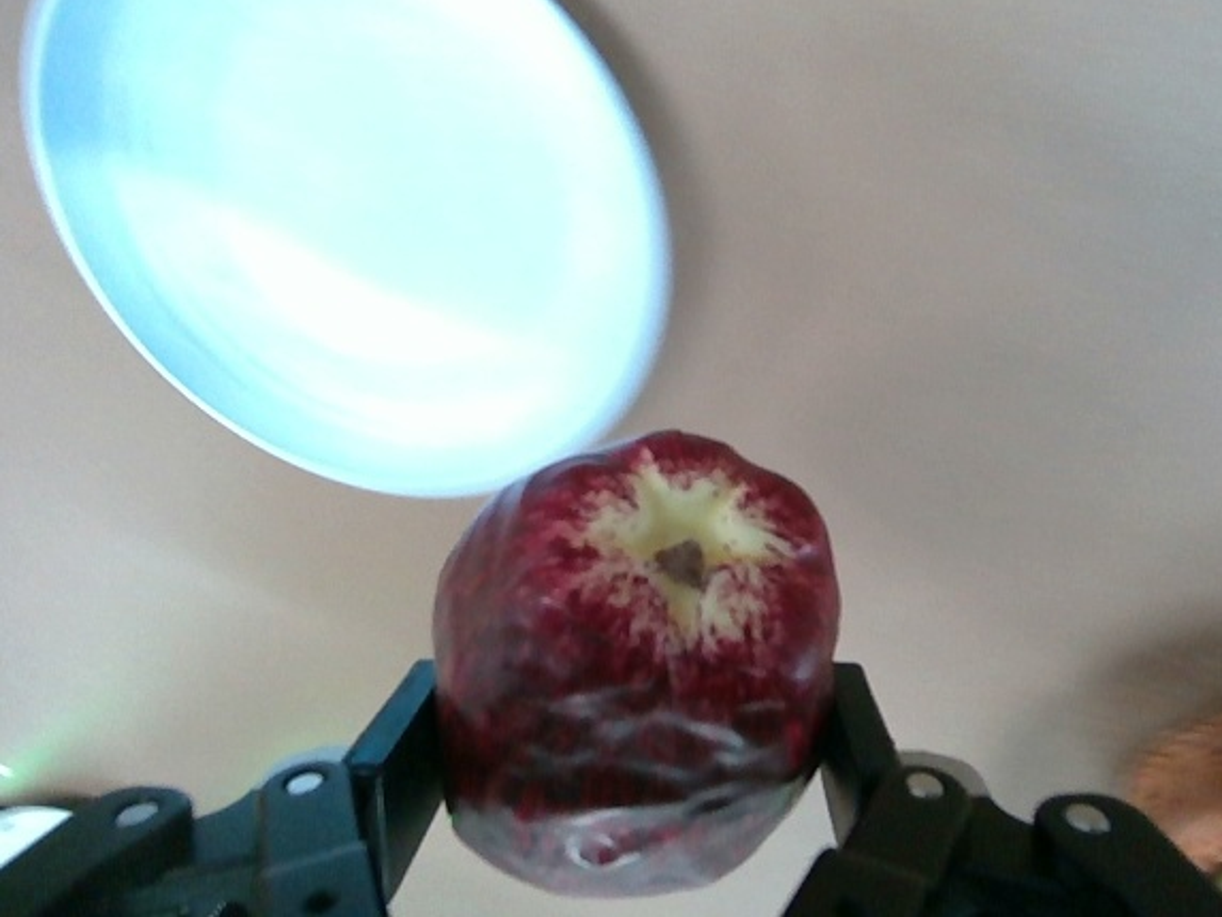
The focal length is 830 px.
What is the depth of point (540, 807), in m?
0.11
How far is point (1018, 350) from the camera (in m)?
0.27
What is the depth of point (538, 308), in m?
0.28
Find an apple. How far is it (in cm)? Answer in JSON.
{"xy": [636, 619], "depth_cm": 10.7}
